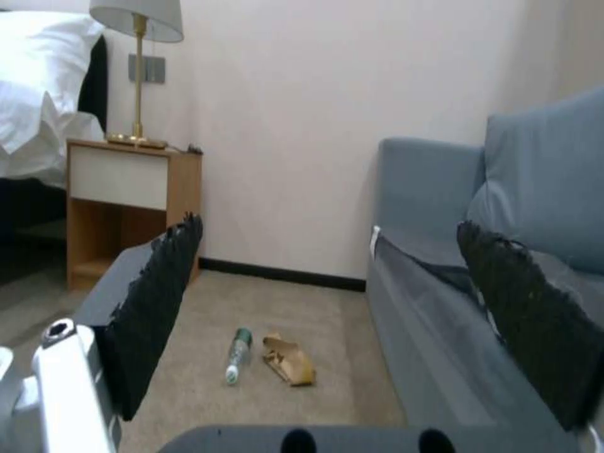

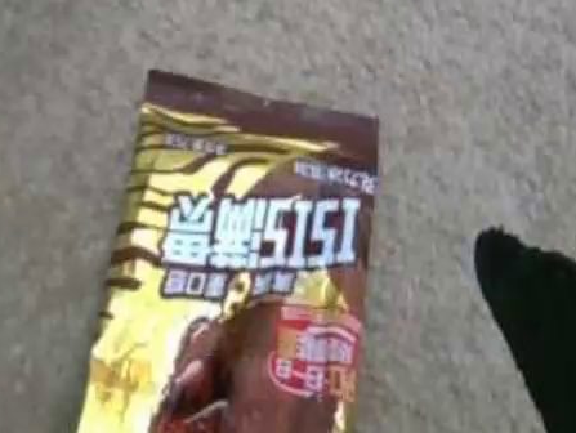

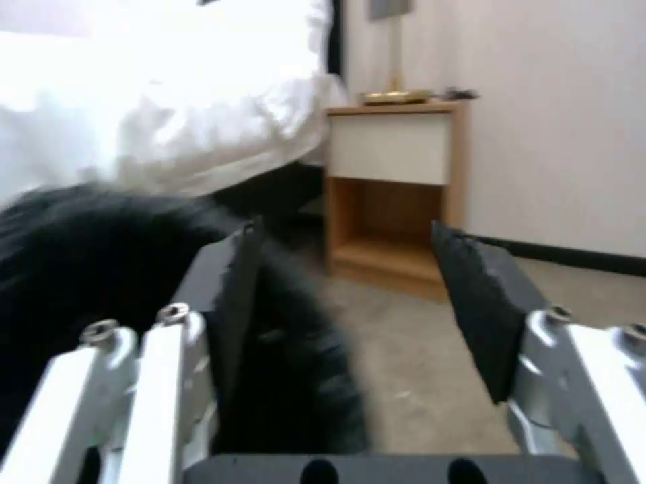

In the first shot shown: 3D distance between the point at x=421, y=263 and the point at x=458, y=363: 0.28 m
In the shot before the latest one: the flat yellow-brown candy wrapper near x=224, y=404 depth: 0.17 m
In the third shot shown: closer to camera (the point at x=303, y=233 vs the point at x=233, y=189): The point at x=233, y=189
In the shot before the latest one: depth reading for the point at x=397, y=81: 0.22 m
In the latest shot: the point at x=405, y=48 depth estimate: 1.26 m
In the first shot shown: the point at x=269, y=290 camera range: 1.42 m
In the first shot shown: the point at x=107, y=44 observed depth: 1.46 m
